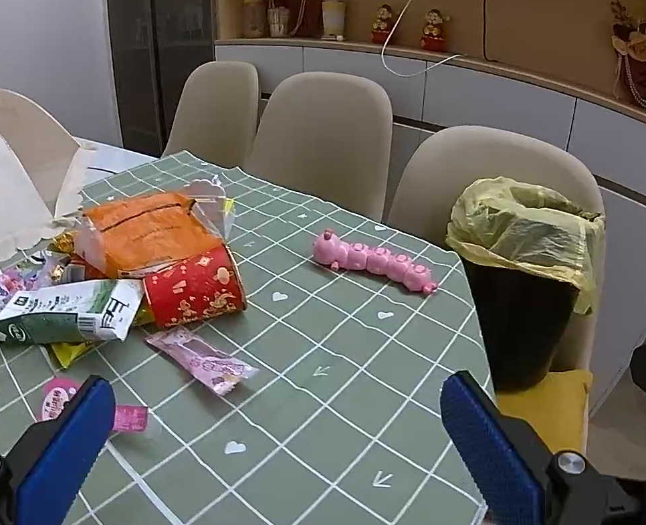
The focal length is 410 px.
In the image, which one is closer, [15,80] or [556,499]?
[556,499]

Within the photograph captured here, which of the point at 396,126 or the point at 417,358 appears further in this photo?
the point at 396,126

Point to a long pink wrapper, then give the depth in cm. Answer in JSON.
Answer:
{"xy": [206, 363], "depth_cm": 30.9}

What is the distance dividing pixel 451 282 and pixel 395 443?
0.722ft

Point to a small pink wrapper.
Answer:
(59,400)

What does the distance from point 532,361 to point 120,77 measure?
2.16m

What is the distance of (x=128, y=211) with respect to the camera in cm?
40.0

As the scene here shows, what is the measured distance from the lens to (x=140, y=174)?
2.241 ft

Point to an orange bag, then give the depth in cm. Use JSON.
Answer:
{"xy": [146, 233], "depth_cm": 38.5}

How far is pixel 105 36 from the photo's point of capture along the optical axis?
5.579ft

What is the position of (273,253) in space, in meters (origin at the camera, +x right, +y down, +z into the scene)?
(-0.058, -0.010, 0.479)

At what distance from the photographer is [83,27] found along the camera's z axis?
5.193ft

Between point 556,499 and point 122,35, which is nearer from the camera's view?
point 556,499

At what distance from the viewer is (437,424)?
0.29m

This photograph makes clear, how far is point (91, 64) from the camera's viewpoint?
5.616 ft

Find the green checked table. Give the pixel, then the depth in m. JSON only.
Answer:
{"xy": [280, 476], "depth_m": 0.251}

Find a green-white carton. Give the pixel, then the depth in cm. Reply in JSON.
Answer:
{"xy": [66, 316], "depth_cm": 29.2}

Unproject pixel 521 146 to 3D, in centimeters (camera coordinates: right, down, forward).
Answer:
(34.4, -19.7, 62.5)

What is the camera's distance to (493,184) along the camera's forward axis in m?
0.55

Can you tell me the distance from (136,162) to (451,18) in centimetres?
107.4

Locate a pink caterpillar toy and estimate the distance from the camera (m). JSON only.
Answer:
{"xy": [372, 264], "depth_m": 0.447}

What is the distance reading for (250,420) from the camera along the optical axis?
28.8cm

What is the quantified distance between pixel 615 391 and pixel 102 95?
2.77m
